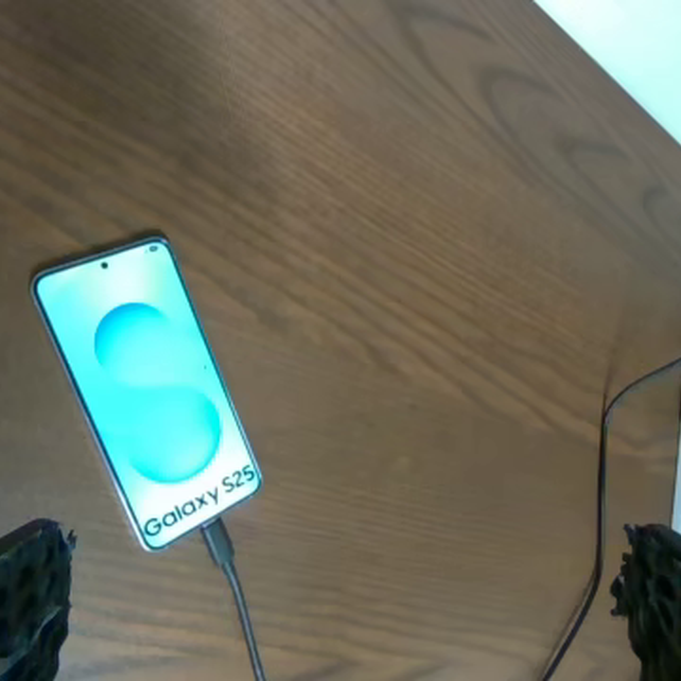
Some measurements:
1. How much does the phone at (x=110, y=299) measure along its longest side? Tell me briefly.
14.3 centimeters, roughly.
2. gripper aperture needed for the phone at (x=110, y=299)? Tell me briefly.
Best guess: 6.7 centimeters.
